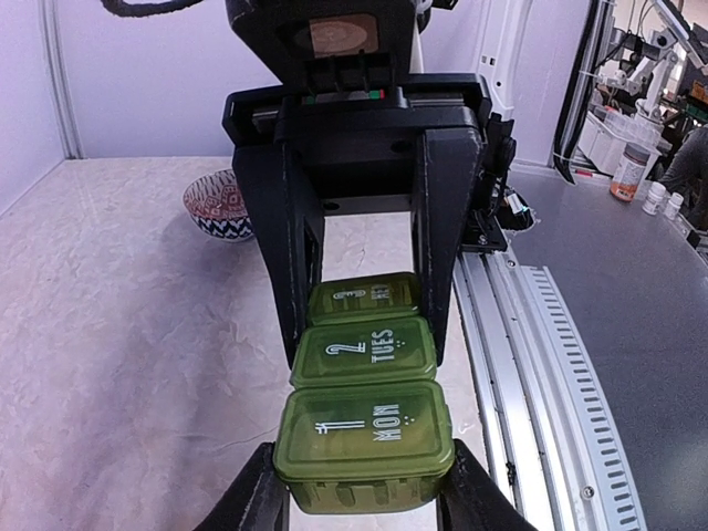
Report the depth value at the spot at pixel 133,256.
41.2 cm or so.
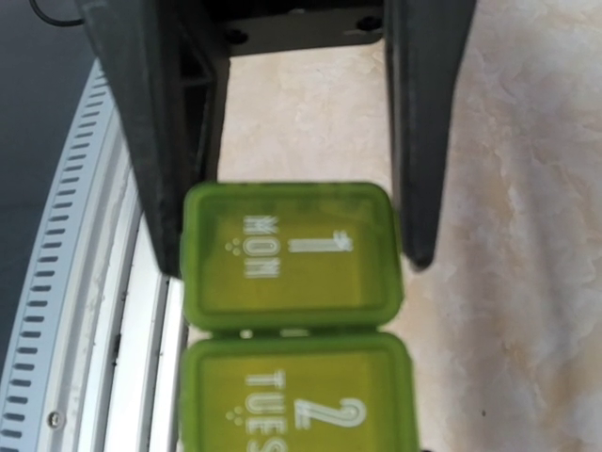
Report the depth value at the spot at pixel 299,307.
8.2 cm or so.
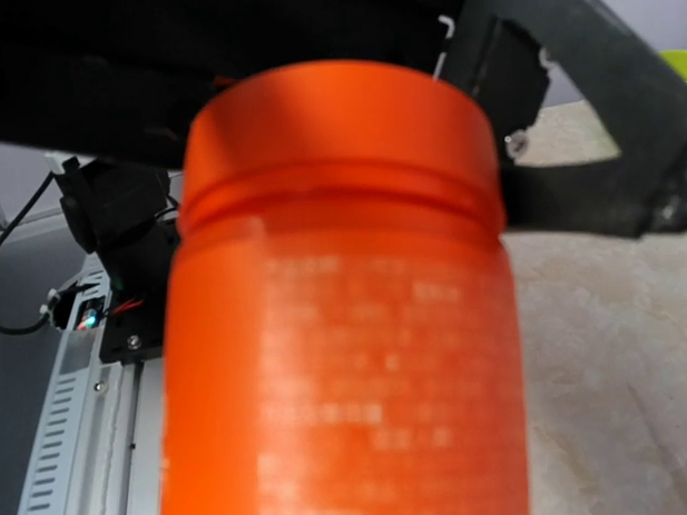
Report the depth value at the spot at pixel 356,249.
6.2 cm or so.
